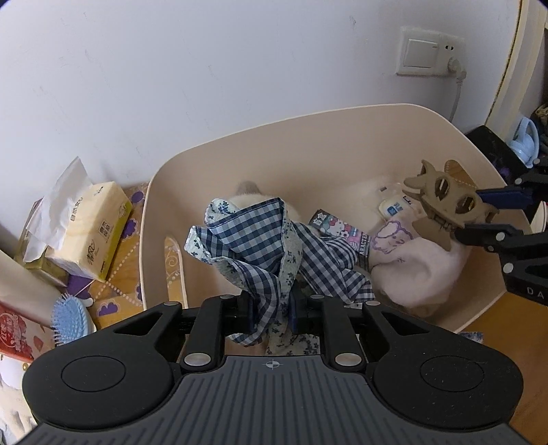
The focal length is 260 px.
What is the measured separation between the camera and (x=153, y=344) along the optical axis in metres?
0.063

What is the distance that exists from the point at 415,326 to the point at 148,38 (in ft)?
1.195

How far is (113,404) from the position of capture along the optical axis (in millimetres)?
38

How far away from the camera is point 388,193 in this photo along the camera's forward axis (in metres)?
0.284

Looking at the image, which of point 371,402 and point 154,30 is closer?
point 371,402

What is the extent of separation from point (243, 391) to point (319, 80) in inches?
15.84

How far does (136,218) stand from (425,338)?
1.134 ft

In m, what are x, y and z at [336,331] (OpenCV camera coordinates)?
(0.019, 0.033, 0.075)

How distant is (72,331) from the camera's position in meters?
0.206

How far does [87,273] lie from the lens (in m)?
0.247

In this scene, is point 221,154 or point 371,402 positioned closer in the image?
point 371,402

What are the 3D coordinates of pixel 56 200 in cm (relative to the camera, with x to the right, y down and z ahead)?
(-27.3, -3.3, 23.0)

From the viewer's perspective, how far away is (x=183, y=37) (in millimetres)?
241

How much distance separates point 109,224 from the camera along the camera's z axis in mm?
266

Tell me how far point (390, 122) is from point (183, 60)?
26.2 centimetres

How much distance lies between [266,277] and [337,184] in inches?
7.98

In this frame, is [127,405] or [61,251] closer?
[127,405]

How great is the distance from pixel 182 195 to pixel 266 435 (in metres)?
0.214

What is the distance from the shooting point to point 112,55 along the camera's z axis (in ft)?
0.686

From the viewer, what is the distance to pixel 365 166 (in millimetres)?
272

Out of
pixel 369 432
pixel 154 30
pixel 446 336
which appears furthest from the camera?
pixel 154 30

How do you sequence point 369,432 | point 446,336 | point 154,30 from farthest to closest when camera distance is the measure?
point 154,30 > point 446,336 > point 369,432

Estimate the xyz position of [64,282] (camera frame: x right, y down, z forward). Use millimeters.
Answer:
(-289, 75, 256)
